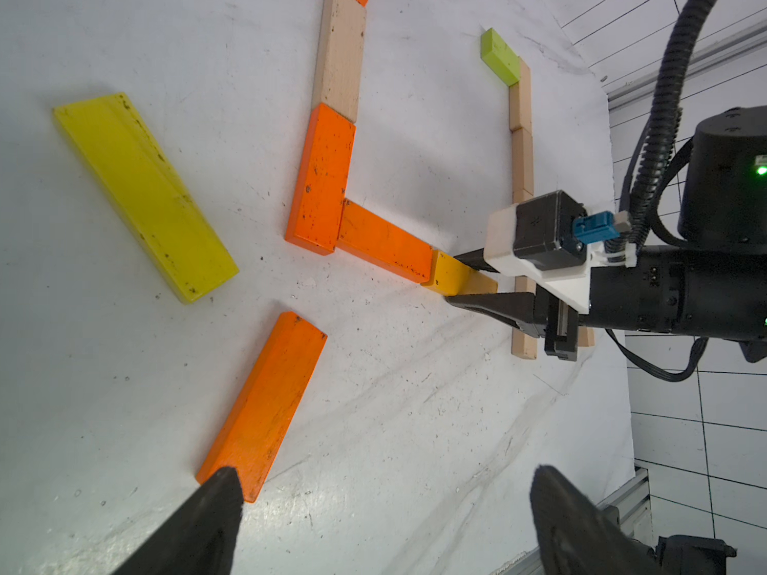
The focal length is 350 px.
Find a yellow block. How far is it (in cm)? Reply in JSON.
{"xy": [103, 123], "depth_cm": 14.4}
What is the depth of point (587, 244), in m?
0.186
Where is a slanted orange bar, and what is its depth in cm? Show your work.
Position in the image: (260, 418)
Edges: (240, 394), (290, 420)
Apparent size = sqrt((290 - 240)^2 + (420 - 394)^2) = 56 px
Physical size: about 3.0 cm
Depth = focal length * physical size / apparent size = 350 * 3.0 / 56 = 18.8 cm
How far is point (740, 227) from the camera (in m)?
0.183
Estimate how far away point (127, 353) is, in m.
0.154
